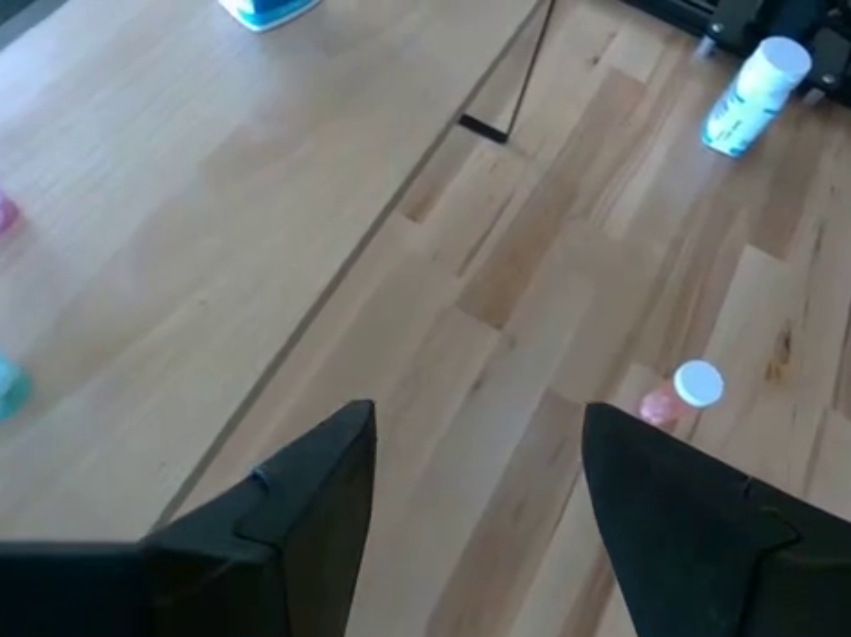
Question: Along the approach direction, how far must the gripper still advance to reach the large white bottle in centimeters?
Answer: 37 cm

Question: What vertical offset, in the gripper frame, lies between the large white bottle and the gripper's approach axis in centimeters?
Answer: 9 cm up

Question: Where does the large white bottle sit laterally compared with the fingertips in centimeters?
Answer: 24 cm to the right

